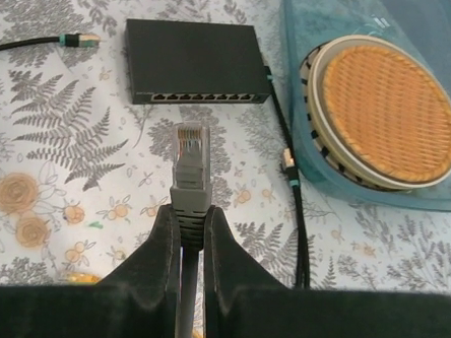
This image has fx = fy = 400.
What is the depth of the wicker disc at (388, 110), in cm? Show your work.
Actual span ~ 17.9 cm
Endpoints: (335, 57), (448, 171)
Apparent span = sqrt((448 - 335)**2 + (171 - 57)**2) = 161 px
Distance from the camera = focal length * actual span / apparent span = 400 * 17.9 / 161 = 44.5 cm
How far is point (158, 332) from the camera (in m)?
0.048
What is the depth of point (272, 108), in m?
0.484
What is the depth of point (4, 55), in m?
0.424
